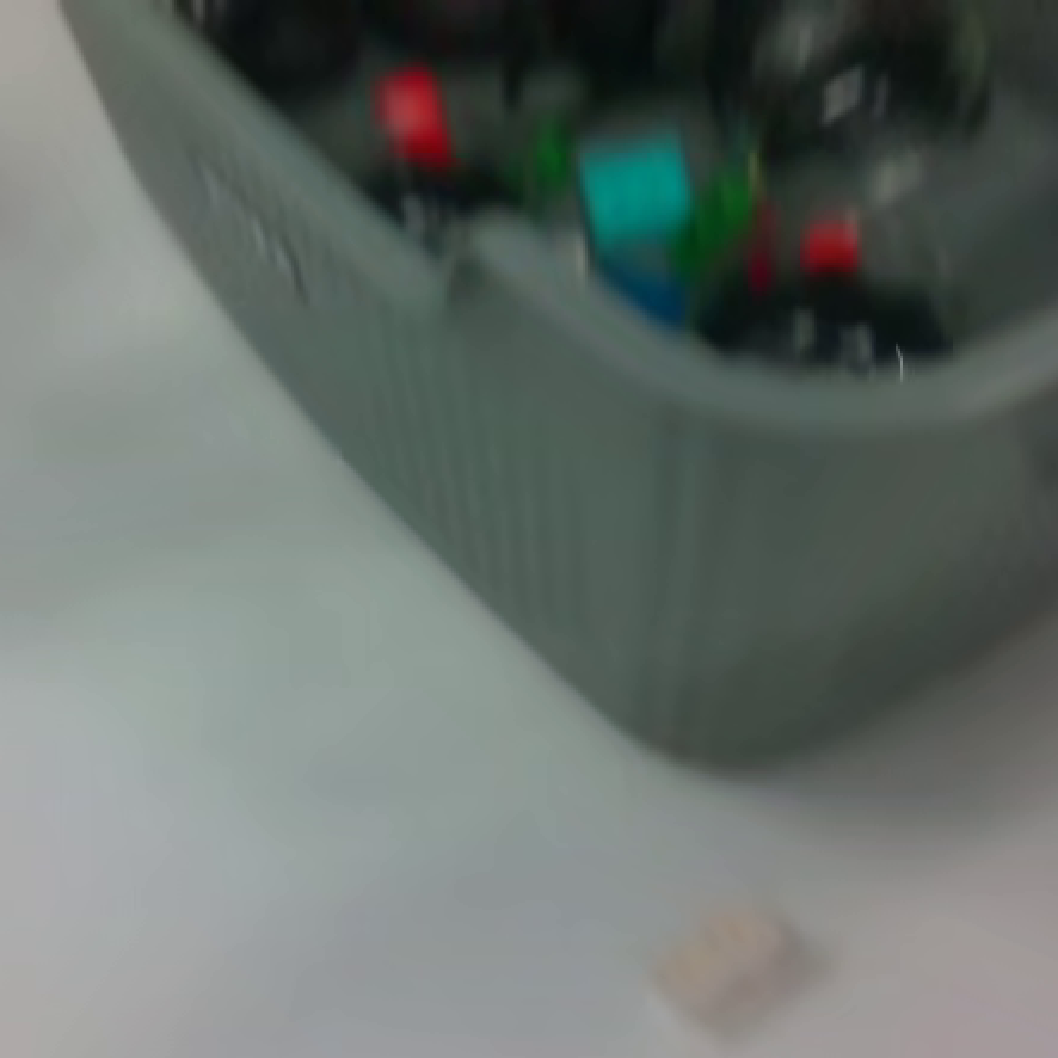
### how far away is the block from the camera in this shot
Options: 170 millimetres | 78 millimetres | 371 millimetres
371 millimetres

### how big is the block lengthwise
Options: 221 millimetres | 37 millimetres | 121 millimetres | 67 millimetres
37 millimetres

